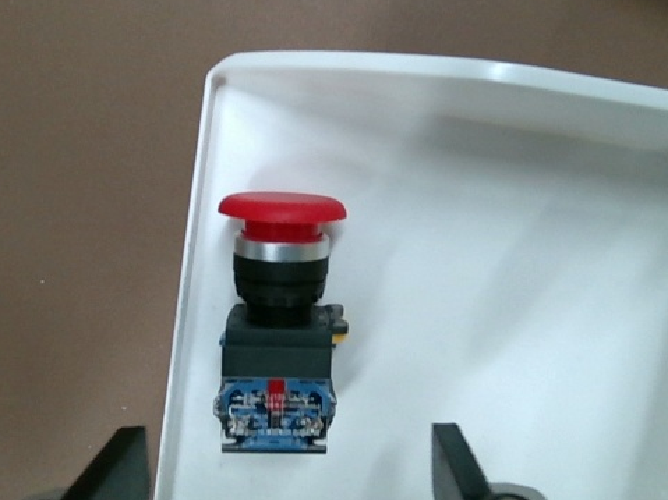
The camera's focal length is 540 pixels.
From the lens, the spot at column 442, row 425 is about 15 centimetres away.
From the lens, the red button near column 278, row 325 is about 17 centimetres away.
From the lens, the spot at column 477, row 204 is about 19 centimetres away.
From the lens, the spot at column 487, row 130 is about 17 centimetres away.
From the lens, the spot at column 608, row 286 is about 20 centimetres away.
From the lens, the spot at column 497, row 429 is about 21 centimetres away.
